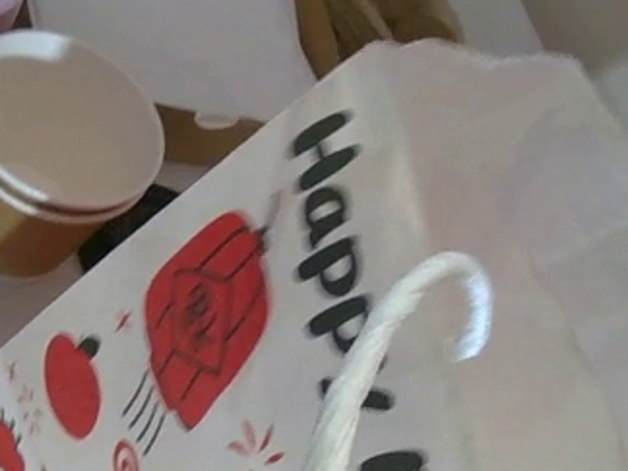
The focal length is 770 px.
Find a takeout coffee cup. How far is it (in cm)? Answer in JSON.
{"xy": [57, 138], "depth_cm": 31.8}
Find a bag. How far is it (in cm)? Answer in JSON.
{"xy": [156, 439], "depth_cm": 20.5}
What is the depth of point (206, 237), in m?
0.190
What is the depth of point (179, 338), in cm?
19.8
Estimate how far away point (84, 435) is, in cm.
23.1
